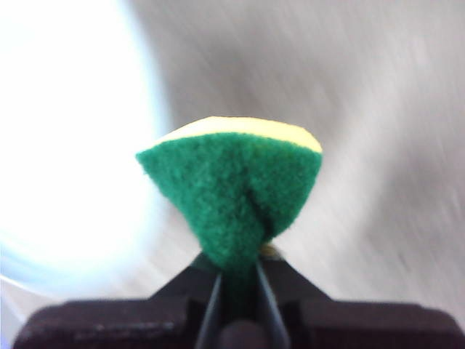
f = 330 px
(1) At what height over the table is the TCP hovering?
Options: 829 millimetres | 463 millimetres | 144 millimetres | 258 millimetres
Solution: 144 millimetres
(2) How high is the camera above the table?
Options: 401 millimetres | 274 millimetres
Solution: 274 millimetres
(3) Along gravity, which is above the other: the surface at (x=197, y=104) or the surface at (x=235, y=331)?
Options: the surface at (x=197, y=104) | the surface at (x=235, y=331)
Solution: the surface at (x=235, y=331)
